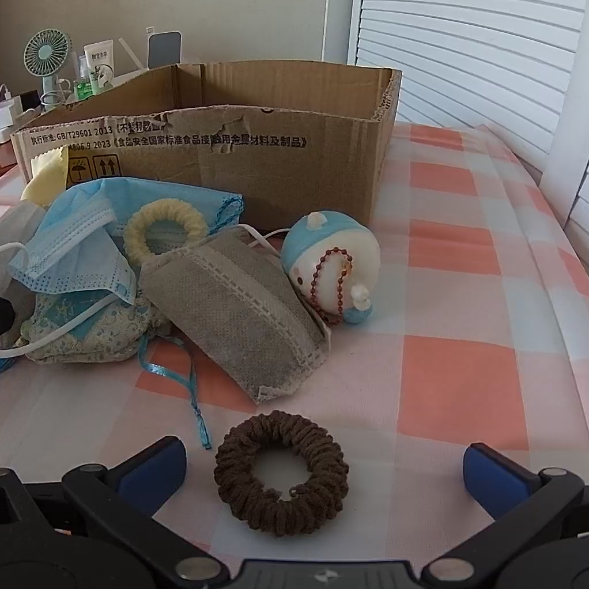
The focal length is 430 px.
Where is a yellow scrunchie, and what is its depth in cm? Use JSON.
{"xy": [178, 211], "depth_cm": 20.4}
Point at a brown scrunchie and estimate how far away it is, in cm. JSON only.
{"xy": [316, 499], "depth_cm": 12.6}
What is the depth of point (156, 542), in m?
0.07
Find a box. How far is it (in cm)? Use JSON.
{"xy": [294, 135], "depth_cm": 20.0}
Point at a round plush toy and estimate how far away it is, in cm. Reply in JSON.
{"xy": [329, 255], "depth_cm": 17.9}
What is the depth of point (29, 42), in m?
0.52
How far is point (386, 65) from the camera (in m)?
0.71
